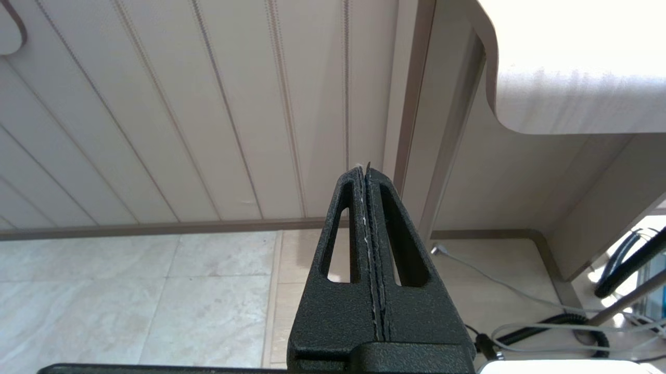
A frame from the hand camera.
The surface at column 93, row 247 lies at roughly 96.6 cm from the camera.
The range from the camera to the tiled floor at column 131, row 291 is 87.9 cm.
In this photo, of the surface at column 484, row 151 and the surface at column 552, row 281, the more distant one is the surface at column 552, row 281.
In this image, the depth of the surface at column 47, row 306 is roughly 87.5 cm.
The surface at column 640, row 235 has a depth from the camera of 93.4 cm.
